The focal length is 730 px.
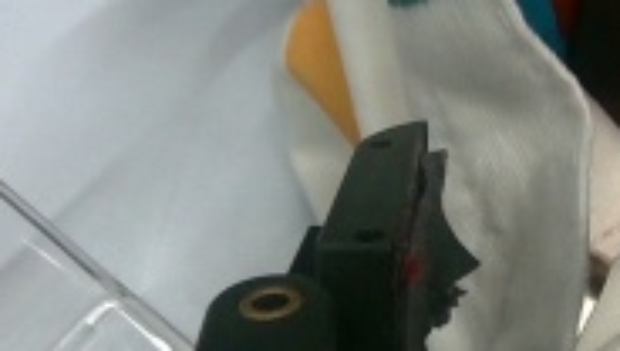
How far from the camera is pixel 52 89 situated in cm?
27.5

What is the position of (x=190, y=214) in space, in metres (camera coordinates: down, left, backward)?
(0.012, 0.035, -0.239)

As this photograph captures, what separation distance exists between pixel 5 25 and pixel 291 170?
0.128 m

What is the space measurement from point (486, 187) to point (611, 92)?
0.078 meters

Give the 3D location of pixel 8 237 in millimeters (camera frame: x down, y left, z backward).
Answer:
(19, 90, -250)

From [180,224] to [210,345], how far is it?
17.3 centimetres

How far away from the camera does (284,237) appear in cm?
22.8

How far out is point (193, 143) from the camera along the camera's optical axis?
9.91 inches

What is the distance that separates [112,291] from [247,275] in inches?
1.50

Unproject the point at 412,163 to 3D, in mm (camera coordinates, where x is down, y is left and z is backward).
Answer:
(-1, -13, -91)

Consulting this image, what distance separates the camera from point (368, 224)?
0.079 metres

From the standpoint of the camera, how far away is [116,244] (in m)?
0.241

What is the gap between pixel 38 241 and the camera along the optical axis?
9.73 inches

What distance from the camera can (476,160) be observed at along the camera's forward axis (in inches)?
4.72

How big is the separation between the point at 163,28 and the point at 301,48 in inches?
3.99

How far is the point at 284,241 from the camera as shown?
0.228 meters

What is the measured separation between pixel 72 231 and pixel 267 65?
0.081m

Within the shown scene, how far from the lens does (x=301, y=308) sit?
2.82 inches
